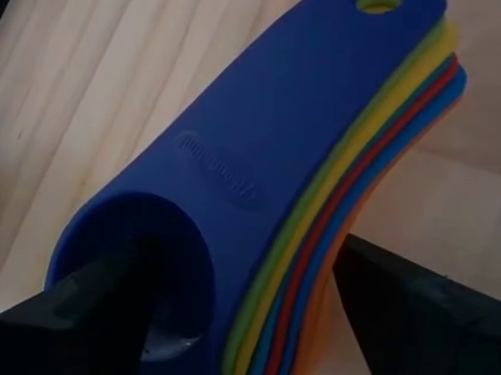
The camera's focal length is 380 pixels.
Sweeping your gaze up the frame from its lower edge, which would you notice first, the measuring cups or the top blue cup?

the top blue cup

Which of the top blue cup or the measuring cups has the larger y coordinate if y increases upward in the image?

the measuring cups

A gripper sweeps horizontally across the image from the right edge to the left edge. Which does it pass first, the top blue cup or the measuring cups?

the measuring cups

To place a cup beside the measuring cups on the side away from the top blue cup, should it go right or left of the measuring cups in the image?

right

